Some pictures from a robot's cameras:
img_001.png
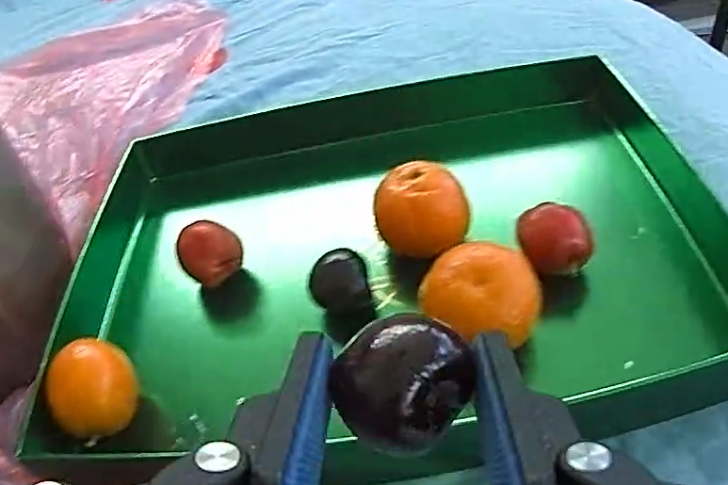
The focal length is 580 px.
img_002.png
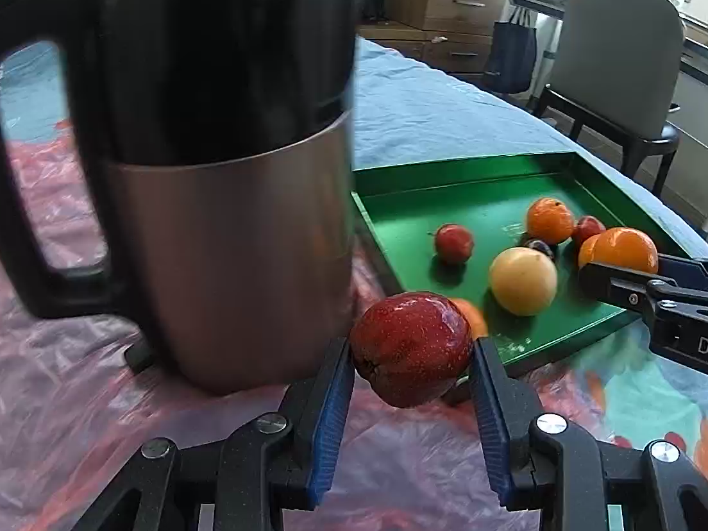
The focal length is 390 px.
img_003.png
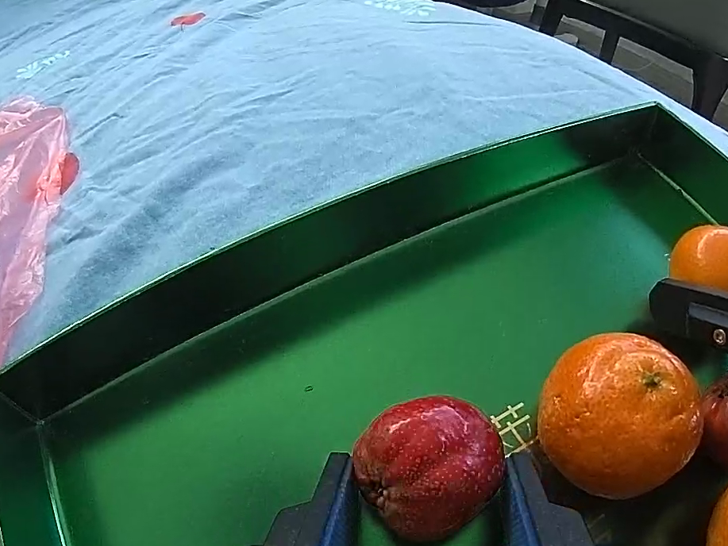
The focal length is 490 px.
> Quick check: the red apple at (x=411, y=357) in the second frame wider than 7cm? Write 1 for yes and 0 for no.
0
